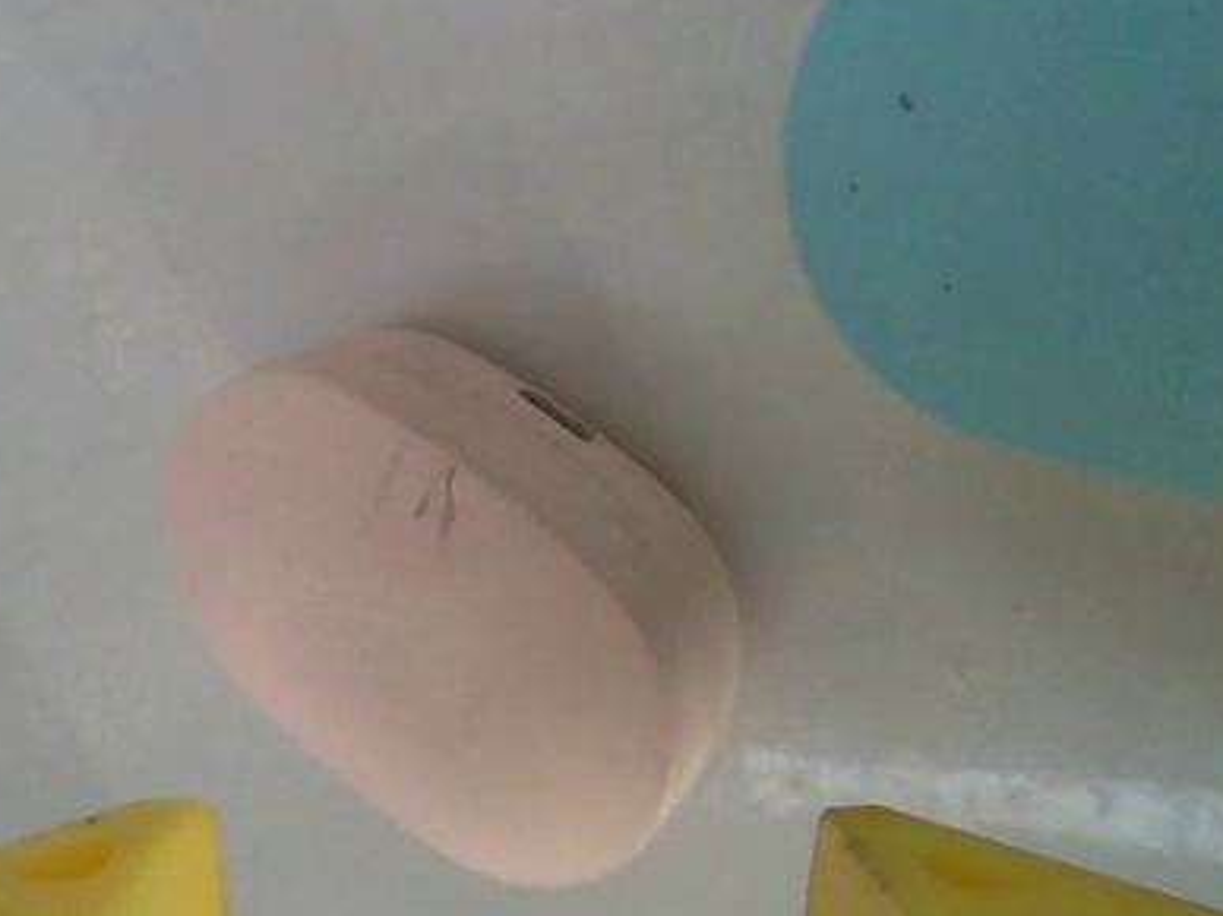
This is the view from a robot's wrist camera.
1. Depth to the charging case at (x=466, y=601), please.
The z-distance from the camera to the charging case at (x=466, y=601) is 4 in.
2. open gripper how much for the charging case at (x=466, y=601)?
The true width of the charging case at (x=466, y=601) is 2 in.
